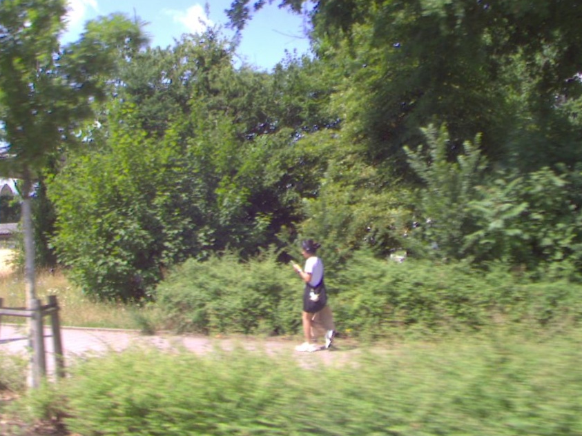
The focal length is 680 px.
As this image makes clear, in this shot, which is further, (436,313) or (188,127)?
(188,127)

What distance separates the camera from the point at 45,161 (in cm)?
625

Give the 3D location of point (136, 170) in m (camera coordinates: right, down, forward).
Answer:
(-3.96, -1.16, 17.20)

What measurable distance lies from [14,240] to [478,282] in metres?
32.1

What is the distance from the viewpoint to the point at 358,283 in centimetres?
1133

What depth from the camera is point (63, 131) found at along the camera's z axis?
247 inches

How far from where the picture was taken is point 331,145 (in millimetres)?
23015

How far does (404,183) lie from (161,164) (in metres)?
7.39

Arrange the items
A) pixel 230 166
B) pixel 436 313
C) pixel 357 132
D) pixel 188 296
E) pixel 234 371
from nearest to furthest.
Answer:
pixel 234 371 → pixel 436 313 → pixel 188 296 → pixel 230 166 → pixel 357 132

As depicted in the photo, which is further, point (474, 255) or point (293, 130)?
point (293, 130)

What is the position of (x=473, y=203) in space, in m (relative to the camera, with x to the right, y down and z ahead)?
(2.62, -0.18, 10.07)

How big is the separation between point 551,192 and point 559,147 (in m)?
2.79

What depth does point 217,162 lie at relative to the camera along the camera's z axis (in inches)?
804

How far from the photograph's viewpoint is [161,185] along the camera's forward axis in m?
17.6

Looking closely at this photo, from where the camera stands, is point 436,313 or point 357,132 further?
point 357,132

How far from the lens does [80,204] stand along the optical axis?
1686 centimetres

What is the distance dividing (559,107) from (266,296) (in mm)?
6030

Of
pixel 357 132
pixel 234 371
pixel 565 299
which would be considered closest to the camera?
pixel 234 371

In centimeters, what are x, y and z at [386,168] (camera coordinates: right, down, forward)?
(284, -140, 2079)

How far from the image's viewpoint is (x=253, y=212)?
2348 centimetres

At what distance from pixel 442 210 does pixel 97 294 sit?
882 centimetres

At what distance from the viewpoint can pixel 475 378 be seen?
170 inches

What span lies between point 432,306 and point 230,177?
11765mm
